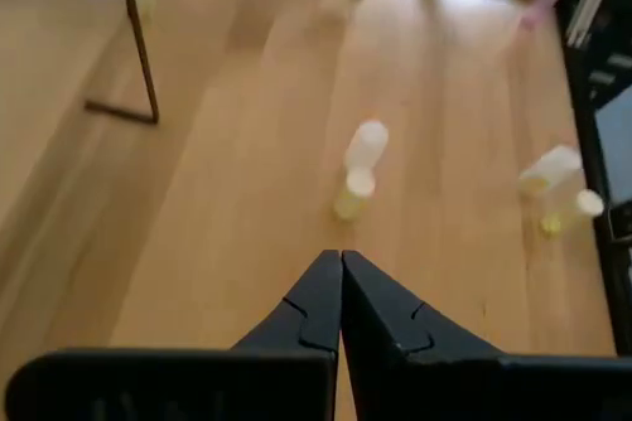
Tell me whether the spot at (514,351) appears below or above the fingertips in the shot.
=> below
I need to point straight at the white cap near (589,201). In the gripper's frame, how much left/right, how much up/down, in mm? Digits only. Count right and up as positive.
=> (+280, -87)
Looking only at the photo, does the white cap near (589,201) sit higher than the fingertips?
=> yes
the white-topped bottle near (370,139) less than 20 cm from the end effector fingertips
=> no
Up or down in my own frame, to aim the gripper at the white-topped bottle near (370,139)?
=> down
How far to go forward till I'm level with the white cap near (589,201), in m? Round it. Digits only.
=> 0.29
